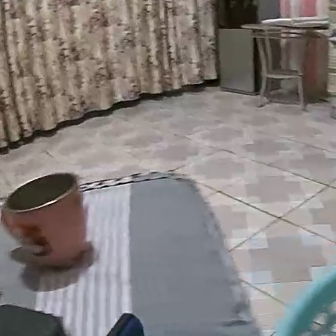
The spot at pixel [90, 138] is how far from the camera (m)? A rough figure will do. Answer in a sentence.
From the lens, the spot at pixel [90, 138] is about 2.3m away.
what depth is the spot at pixel [15, 4] at
[m] A rough figure will do. Answer in a sentence.
Along the camera's viewing axis, the spot at pixel [15, 4] is 2.1m out.
What's the spatial distance between the spot at pixel [299, 65] and the spot at pixel [90, 138] (m)? A rough figure will do. Answer in a sentence.
The direct distance between the spot at pixel [299, 65] and the spot at pixel [90, 138] works out to 1.5m.
Give the depth of the spot at pixel [197, 233] relative to the camera. [m] A rough figure will do. Answer in a sentence.
In camera coordinates, the spot at pixel [197, 233] has a depth of 0.4m.
Is it the case that the spot at pixel [218, 201] is closer to the camera than the spot at pixel [65, 142]? (yes/no)
yes
